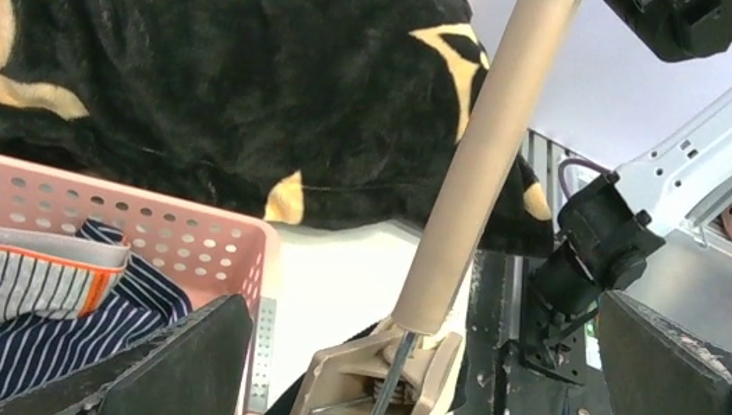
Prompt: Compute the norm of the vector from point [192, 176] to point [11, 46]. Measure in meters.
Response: roughly 0.140 meters

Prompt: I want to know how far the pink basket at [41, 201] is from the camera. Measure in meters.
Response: roughly 0.408 meters

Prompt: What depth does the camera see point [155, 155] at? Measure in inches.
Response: roughly 18.4 inches

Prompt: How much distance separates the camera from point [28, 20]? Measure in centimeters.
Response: roughly 38.9 centimeters

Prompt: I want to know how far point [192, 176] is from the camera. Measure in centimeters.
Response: roughly 47.9 centimeters

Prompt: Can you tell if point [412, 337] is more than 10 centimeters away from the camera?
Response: yes

